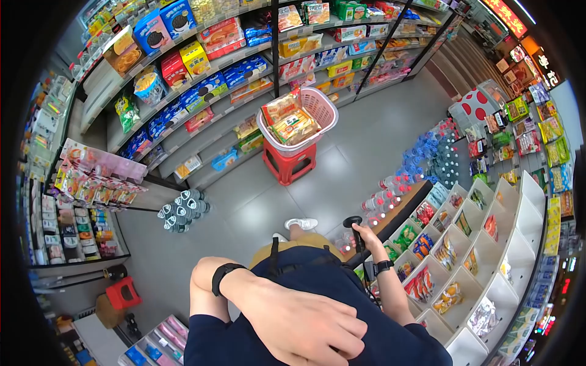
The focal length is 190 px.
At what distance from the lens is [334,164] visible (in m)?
1.757

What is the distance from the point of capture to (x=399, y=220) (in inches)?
46.55

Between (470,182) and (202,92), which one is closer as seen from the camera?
(202,92)

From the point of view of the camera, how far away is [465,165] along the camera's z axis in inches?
53.39

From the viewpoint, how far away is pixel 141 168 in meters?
0.690

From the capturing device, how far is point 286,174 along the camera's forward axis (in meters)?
1.345

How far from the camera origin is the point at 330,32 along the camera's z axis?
2.572 ft

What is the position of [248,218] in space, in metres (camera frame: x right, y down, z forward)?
(-0.463, 0.224, 1.531)

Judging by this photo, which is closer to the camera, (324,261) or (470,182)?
(324,261)

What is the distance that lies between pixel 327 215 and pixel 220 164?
1.079 m

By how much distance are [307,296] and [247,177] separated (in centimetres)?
146.0

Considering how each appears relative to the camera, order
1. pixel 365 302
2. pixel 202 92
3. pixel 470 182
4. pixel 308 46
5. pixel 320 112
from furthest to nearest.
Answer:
pixel 470 182, pixel 320 112, pixel 308 46, pixel 202 92, pixel 365 302

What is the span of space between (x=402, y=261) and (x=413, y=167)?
95.0 cm

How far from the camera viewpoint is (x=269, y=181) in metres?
1.581

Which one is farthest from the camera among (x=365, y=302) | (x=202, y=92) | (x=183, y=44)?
(x=202, y=92)

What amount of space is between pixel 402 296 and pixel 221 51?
3.534 ft

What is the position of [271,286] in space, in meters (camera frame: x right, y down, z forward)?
(-0.039, 0.117, 0.209)

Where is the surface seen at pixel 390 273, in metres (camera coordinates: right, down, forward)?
(0.279, 0.261, 0.511)

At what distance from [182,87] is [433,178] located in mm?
1973

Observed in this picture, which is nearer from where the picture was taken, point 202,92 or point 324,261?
point 324,261

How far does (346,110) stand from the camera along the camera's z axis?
173.1 cm

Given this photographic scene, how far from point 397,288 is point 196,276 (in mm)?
537

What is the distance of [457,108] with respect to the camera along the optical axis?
5.375 ft
